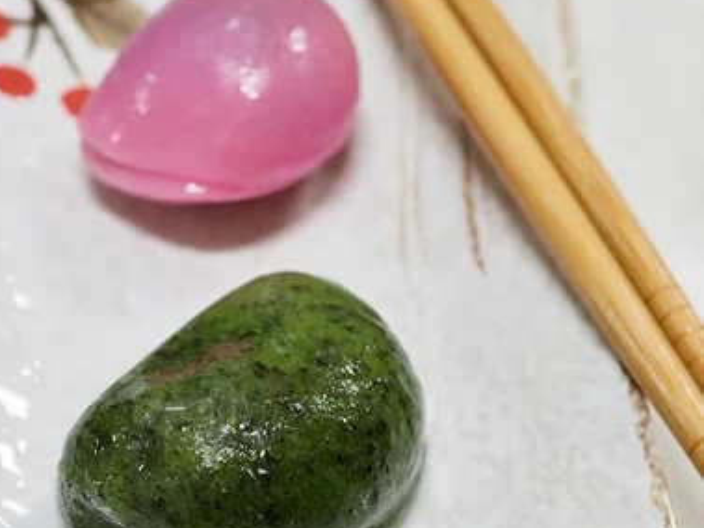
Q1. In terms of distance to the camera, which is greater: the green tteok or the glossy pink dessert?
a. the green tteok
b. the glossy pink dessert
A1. b.

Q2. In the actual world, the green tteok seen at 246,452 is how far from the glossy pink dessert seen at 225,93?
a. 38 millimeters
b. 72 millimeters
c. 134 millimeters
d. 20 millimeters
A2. b.

